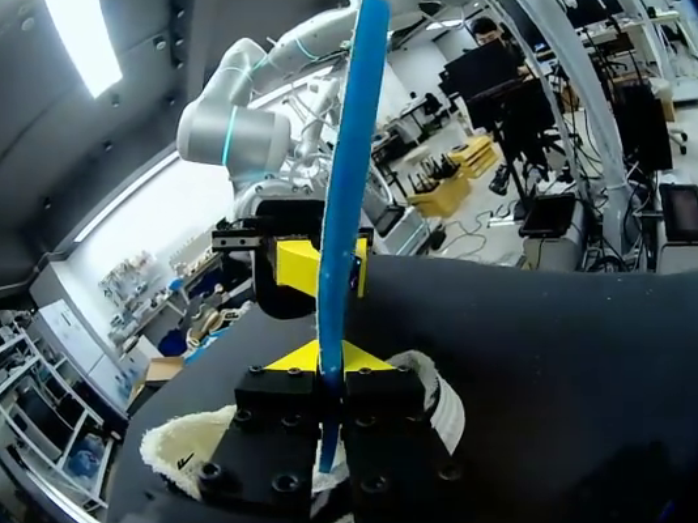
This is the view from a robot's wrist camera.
what is distance of the surface at 194,324 to the camera
Round it.
1.2 metres

Depth of the surface at 103,226 from the viewer? Round it.
3.2 metres

the depth at the surface at 130,230? Round it.
3.5 metres

